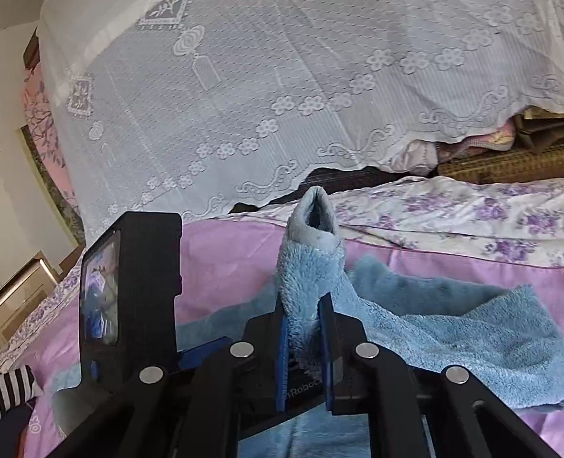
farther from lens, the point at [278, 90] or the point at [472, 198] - the point at [278, 90]
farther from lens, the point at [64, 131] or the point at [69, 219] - the point at [69, 219]
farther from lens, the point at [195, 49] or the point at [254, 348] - the point at [195, 49]
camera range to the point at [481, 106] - 0.373 metres
